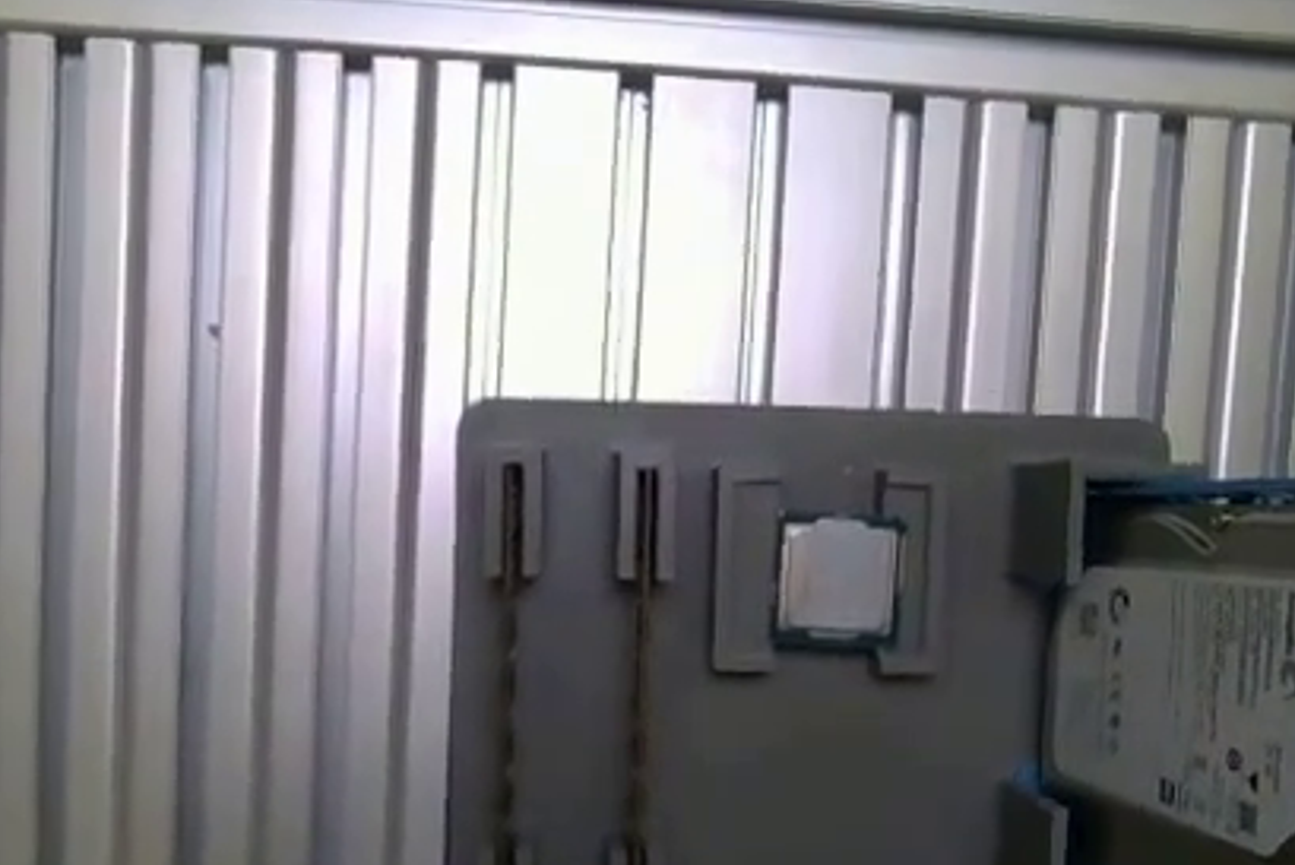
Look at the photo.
[INFO] nearer of the hard drive seen at x=1233, y=755 and the tray seen at x=837, y=790: The hard drive.
[INFO] the twin stick seen at x=638, y=708 distance to camera: 35.6cm.
[INFO] object width the processor chip seen at x=837, y=587: 3.3cm.
